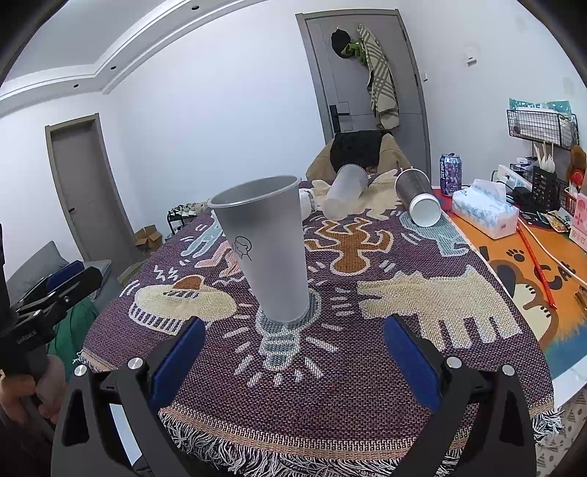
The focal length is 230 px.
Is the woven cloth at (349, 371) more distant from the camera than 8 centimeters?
Yes

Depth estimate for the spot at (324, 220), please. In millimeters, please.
Its depth is about 486 millimeters.

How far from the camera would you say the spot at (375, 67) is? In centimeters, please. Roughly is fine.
Somewhere near 118 centimeters.

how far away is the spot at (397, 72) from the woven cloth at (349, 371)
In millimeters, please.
Somewhere around 2040 millimeters.

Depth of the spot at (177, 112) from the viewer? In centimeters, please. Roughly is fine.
About 169 centimeters from the camera.

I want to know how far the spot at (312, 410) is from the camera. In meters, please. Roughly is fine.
Somewhere near 0.15 meters.

